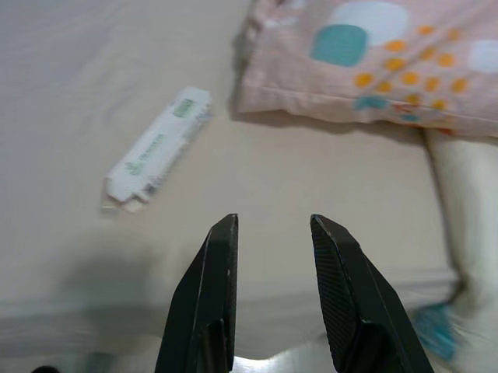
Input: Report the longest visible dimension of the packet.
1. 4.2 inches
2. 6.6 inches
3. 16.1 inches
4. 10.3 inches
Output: 2.
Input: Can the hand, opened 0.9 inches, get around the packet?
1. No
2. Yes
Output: 1.
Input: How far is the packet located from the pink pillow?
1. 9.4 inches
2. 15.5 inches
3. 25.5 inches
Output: 1.
